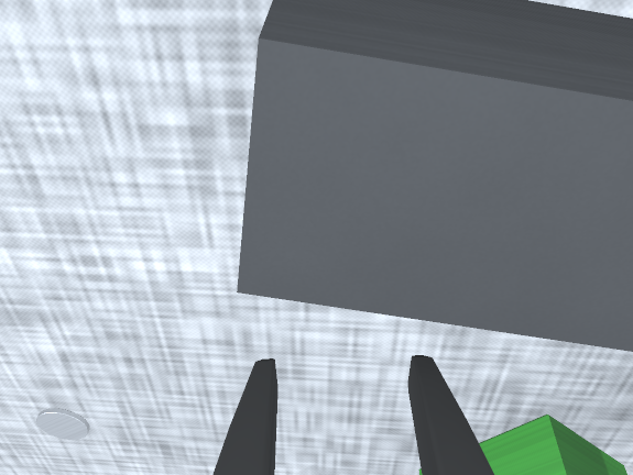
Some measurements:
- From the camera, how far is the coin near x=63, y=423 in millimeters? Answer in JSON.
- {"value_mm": 210}
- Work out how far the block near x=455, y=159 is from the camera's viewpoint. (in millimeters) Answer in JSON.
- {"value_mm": 78}
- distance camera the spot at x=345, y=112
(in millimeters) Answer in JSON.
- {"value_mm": 74}
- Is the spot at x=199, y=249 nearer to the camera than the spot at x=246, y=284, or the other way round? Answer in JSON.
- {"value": "spot at x=246, y=284"}
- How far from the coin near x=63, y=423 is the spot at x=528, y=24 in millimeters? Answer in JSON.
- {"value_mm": 211}
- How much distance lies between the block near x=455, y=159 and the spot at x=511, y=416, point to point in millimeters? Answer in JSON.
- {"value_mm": 144}
